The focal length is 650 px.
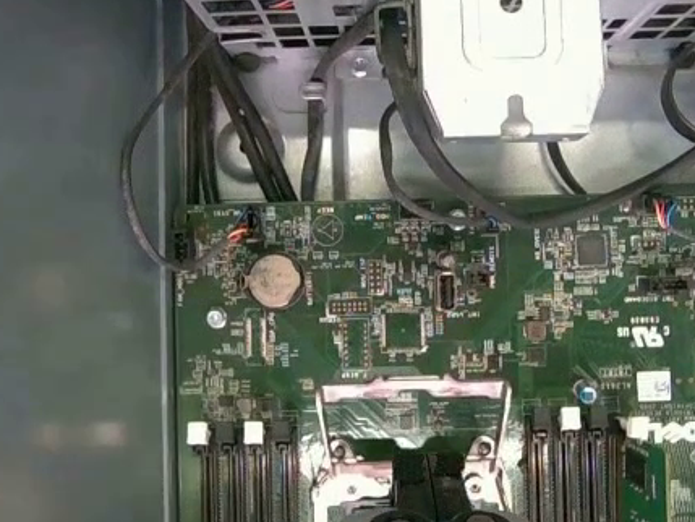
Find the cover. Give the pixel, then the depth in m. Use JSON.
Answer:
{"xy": [409, 393], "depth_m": 0.247}

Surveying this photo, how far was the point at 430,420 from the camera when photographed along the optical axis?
0.809 feet

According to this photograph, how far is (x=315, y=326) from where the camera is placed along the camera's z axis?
252 millimetres

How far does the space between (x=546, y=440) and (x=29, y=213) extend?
0.626 ft

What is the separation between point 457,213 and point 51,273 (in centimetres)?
14.2

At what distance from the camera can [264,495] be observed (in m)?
0.252

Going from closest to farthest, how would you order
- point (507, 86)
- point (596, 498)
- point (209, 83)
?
point (507, 86)
point (596, 498)
point (209, 83)

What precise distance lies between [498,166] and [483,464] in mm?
117

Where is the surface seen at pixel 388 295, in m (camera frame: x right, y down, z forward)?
(0.016, 0.013, 0.250)

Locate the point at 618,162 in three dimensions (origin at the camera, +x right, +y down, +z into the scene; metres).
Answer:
(0.111, -0.040, 0.255)

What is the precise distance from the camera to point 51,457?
0.559 feet

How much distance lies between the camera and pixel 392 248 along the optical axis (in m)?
0.249

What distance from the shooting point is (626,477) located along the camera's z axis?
0.759 feet

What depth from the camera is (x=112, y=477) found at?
206 millimetres

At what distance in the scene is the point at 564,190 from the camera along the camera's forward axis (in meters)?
0.255

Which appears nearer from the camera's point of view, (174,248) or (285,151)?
(174,248)

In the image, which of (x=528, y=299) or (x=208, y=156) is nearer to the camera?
(x=528, y=299)
